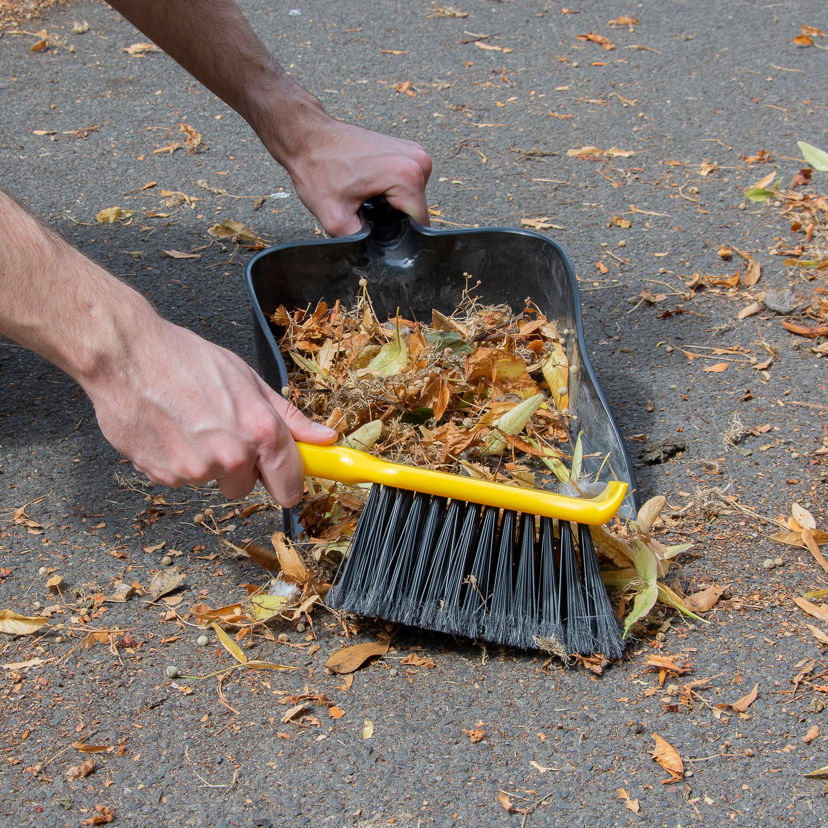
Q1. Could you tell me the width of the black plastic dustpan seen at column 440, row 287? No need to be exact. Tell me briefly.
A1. Somewhere near 0.30 m.

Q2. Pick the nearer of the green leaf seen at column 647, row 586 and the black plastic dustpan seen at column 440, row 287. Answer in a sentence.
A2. The closer one is the green leaf.

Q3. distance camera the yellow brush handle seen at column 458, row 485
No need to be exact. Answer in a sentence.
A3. It's roughly 0.79 m from the lens.

